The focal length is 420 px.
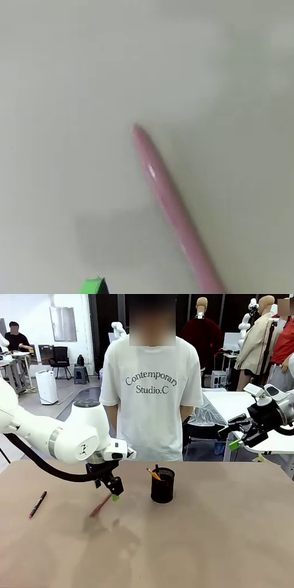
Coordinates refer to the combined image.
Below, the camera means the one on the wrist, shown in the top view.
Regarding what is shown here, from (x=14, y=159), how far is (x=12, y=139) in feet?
0.036

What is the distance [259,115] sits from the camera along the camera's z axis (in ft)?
0.587

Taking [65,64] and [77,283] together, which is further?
[77,283]

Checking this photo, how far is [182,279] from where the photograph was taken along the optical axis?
8.04 inches

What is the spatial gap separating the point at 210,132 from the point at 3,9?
0.124 metres

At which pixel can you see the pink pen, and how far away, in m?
[191, 245], 0.195 m

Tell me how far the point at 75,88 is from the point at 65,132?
0.074ft

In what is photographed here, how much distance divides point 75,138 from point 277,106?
98mm

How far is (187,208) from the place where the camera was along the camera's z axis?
19.6 cm

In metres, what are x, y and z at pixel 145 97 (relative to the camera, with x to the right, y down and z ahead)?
(-0.001, -0.023, 0.191)

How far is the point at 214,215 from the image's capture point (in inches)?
7.61

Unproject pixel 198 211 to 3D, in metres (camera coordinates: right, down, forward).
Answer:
(0.024, 0.031, 0.195)

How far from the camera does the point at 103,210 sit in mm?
208

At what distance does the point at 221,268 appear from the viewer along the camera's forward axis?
198 millimetres

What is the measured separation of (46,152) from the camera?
21.0 cm

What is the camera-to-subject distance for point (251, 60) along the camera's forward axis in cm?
17.5

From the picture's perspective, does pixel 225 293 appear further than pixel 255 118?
Yes

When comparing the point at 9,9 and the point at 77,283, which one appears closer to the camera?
the point at 9,9
